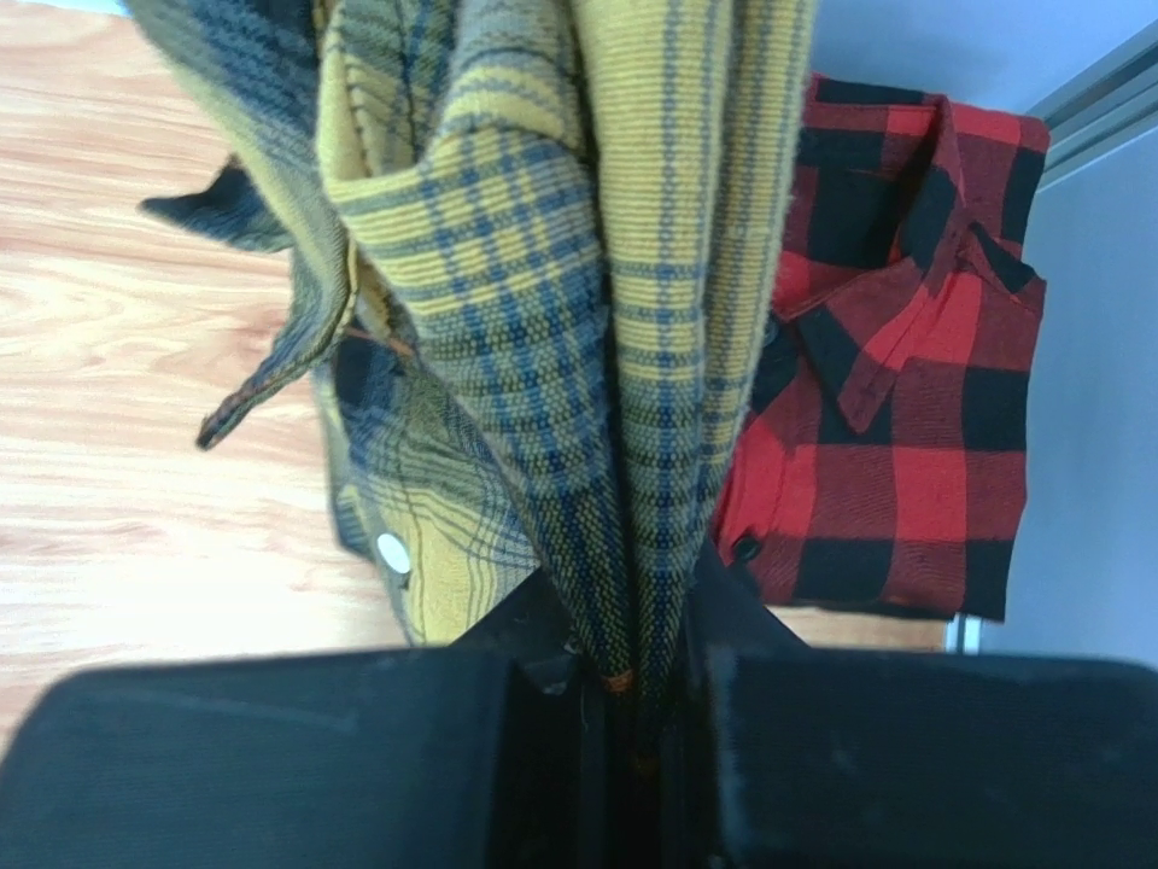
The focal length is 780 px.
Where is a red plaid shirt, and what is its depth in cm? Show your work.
Position in the image: (867, 517)
Edges: (852, 609), (946, 100)
Apparent size = √((946 - 852)² + (609 - 100)²) = 518 px
True size ≈ 20.6 cm
Distance = focal length · true size / apparent size = 780 · 20.6 / 518 = 31.0 cm
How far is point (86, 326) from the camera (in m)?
0.373
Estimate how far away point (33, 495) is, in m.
0.368
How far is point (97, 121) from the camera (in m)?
0.375
